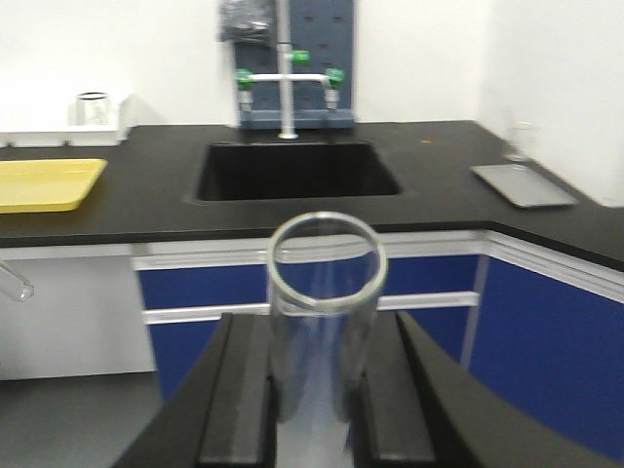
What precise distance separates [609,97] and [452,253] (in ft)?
1.57

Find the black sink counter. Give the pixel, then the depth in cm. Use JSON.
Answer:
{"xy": [439, 209], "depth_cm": 107.9}

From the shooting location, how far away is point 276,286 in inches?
3.65

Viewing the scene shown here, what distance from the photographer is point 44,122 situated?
154.8 centimetres

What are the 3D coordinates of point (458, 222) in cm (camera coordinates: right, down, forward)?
(31.6, 1.0, 103.4)

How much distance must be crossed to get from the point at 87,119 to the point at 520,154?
1.26 metres

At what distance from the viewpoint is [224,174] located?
1.46 m

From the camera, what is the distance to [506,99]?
1.48 m

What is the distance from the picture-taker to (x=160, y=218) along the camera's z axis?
1.02 meters

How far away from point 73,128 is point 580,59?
1.33m

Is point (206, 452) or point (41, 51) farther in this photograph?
point (41, 51)

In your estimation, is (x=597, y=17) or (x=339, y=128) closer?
(x=597, y=17)

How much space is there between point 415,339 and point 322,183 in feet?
4.62

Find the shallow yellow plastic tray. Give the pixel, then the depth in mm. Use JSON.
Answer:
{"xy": [44, 186], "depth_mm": 1142}

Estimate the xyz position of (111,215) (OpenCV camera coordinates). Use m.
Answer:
(-0.427, -0.005, 1.029)

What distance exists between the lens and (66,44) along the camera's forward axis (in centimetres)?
146.7

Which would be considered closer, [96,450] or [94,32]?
[96,450]

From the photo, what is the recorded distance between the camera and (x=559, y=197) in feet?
3.68

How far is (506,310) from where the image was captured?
3.614 ft
